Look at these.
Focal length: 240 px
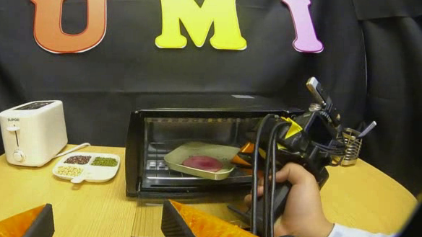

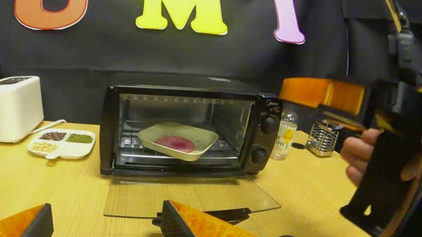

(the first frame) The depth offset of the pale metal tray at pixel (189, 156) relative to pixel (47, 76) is -5.0 inches.
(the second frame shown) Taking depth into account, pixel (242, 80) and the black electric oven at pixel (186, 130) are 16.8 inches apart.
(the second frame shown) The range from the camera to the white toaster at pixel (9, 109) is 14.1 inches.
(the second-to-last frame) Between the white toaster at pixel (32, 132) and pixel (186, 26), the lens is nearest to the white toaster at pixel (32, 132).
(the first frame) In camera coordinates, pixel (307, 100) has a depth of 35.8 inches.
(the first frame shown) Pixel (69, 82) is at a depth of 25.1 inches.
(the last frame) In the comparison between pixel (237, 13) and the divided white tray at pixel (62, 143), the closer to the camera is the divided white tray at pixel (62, 143).
